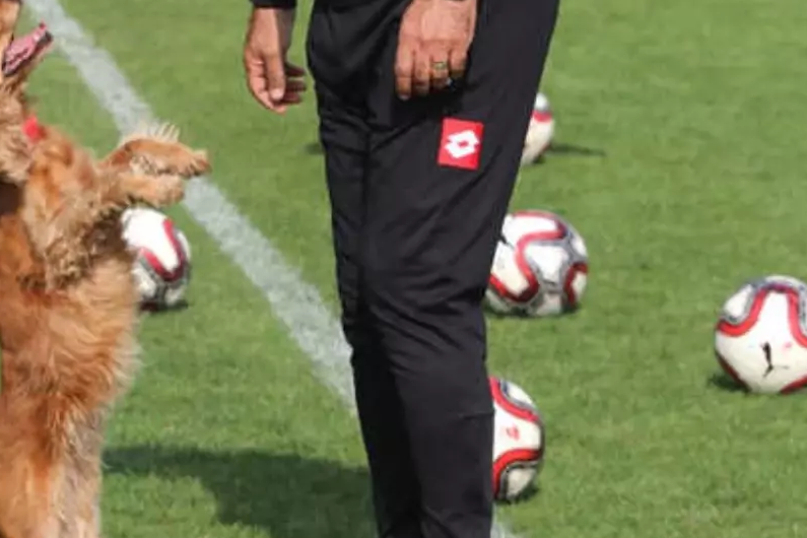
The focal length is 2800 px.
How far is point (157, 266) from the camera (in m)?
7.92
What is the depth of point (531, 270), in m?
7.91
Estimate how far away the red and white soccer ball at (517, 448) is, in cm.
642.2
